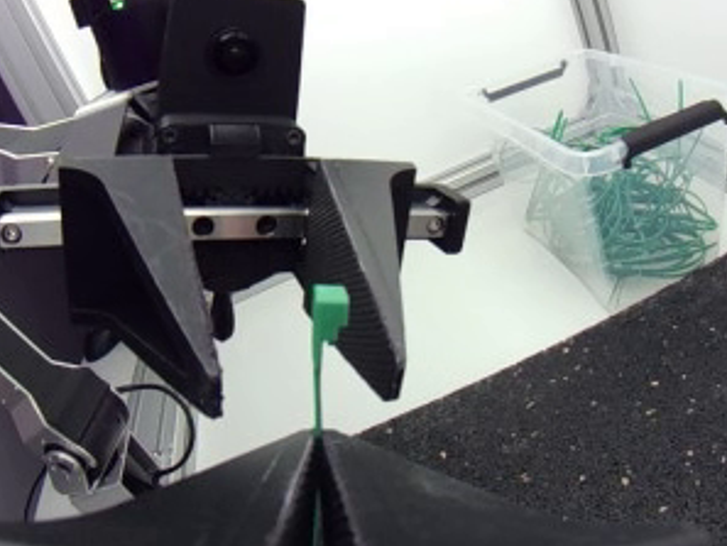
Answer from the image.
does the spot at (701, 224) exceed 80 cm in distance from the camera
no
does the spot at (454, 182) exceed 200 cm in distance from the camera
no
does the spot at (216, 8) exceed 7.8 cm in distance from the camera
yes
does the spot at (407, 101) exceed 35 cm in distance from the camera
yes
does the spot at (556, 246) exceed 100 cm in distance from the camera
no
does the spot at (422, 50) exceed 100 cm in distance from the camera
no
